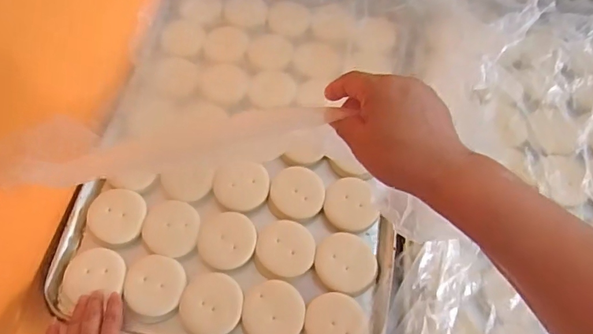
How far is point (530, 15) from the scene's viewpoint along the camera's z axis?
0.692 m

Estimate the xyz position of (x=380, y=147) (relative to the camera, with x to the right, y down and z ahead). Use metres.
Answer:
(0.059, -0.014, 0.327)

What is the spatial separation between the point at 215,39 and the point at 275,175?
25.2 centimetres

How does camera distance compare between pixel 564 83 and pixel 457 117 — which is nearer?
pixel 457 117

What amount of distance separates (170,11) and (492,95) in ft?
1.637

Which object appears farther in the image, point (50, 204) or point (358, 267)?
point (358, 267)

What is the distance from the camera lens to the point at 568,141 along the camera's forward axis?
25.27 inches

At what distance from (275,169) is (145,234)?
19.0cm

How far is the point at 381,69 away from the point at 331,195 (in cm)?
21.7

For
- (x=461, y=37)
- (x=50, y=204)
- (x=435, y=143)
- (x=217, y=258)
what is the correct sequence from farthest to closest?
(x=461, y=37) > (x=217, y=258) > (x=50, y=204) > (x=435, y=143)

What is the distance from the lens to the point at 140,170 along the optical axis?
58.4 centimetres

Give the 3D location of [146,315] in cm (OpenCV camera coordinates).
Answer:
(-17.0, 16.9, 49.4)

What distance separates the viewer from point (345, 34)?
69.9 cm

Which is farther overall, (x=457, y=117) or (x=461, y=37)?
(x=461, y=37)

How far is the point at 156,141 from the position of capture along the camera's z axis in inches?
23.69

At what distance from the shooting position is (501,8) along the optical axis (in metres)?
0.717

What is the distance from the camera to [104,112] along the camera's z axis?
0.551 metres

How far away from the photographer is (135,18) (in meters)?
0.600

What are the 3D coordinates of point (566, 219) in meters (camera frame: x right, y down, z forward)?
(0.161, 0.032, 0.286)

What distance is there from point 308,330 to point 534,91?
18.32 inches

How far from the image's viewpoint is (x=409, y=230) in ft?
1.346

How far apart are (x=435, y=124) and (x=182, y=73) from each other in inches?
17.39

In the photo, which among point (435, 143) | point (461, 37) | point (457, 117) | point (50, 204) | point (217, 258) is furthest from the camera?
point (461, 37)
